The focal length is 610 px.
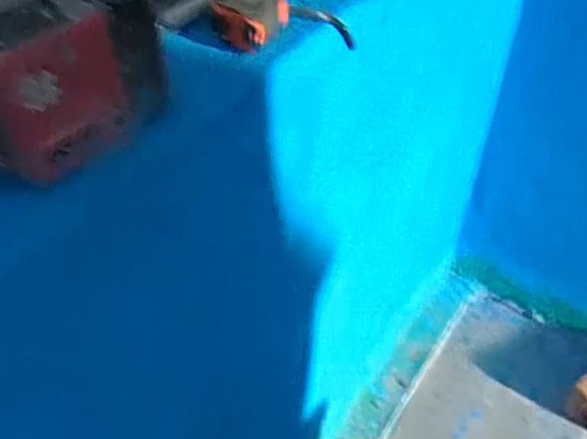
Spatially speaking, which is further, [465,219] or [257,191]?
[465,219]

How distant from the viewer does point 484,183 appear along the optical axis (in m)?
1.429

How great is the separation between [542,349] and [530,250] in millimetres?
250

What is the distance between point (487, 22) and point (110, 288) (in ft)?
2.769

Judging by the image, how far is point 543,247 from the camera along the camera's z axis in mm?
1551

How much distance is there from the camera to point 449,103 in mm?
1203

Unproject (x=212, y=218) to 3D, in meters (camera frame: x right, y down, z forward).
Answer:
(-0.145, -0.002, 1.099)

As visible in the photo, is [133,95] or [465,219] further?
[465,219]

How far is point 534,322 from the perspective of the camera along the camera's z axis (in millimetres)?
1575

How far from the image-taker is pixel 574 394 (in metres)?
1.410

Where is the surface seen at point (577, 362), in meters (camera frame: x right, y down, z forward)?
(0.689, 0.347, 1.464)

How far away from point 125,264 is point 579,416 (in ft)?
3.459

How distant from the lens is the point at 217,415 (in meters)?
1.263

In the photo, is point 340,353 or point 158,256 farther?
point 340,353

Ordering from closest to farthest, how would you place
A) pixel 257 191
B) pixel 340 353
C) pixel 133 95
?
pixel 133 95, pixel 257 191, pixel 340 353

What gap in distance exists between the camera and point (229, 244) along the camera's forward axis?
114.4cm

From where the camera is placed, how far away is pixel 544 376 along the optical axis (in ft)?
4.824

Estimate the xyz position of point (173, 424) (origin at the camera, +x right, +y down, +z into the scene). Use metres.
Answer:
(-0.242, 0.416, 1.263)

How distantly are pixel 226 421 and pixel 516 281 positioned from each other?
81.6 centimetres

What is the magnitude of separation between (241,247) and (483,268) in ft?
2.308

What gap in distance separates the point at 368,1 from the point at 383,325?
2.736 feet

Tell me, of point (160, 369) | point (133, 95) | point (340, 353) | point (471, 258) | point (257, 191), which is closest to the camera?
point (133, 95)

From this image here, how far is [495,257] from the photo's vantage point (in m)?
1.538
